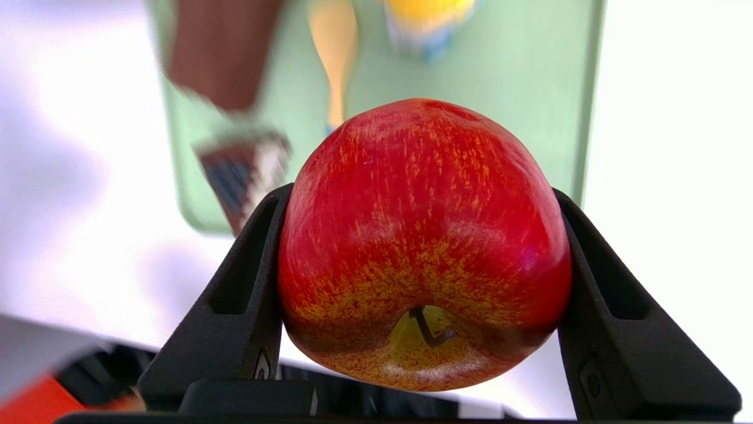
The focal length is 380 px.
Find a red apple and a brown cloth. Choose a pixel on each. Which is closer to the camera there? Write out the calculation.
Red apple: at (425, 270), depth ~ 7.5 cm
Brown cloth: at (223, 27), depth ~ 29.6 cm
Comparison: 7.5 < 29.6
Answer: red apple
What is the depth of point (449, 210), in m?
0.072
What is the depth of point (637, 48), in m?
0.257
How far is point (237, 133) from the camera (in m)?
0.371
